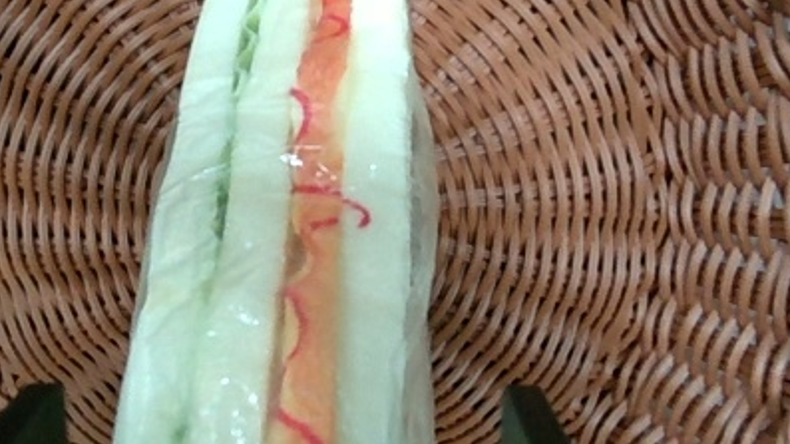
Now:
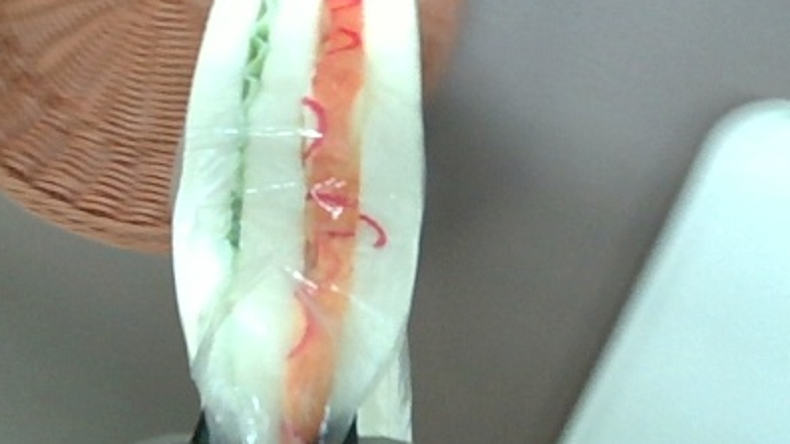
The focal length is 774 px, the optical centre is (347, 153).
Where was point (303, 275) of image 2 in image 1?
moved
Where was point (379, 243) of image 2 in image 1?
moved
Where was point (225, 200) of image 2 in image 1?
moved
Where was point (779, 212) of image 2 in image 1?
out of view
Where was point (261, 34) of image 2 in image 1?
moved
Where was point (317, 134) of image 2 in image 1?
moved
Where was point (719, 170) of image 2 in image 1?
out of view
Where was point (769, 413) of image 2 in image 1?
out of view
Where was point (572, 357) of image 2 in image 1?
out of view
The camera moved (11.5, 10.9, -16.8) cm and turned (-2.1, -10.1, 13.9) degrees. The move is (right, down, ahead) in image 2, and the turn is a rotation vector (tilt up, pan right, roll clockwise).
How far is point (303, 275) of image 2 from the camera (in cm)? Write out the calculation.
In image 1: it moved, so can't triangulate
Depth by eye ≈ 14.8 cm
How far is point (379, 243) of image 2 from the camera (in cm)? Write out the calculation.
In image 1: it moved, so can't triangulate
Depth by eye ≈ 15.2 cm
